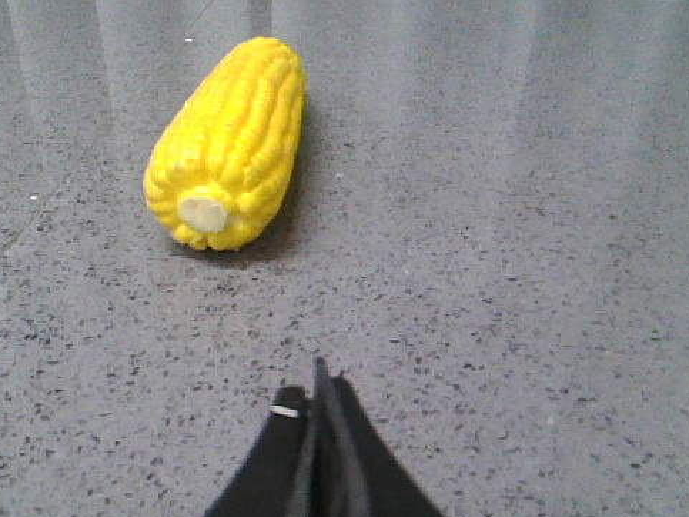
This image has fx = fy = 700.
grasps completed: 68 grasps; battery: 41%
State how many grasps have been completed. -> 68 grasps
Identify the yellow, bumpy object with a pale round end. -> It is an ear of corn, probably a toy.
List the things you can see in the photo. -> Toy corn, speckled gray surface, dark gripper tip
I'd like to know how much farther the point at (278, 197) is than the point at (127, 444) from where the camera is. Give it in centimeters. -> 7.0 cm
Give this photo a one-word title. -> Corn
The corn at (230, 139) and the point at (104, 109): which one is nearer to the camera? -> The corn at (230, 139)
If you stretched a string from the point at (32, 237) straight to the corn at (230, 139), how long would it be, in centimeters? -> 8.8 cm
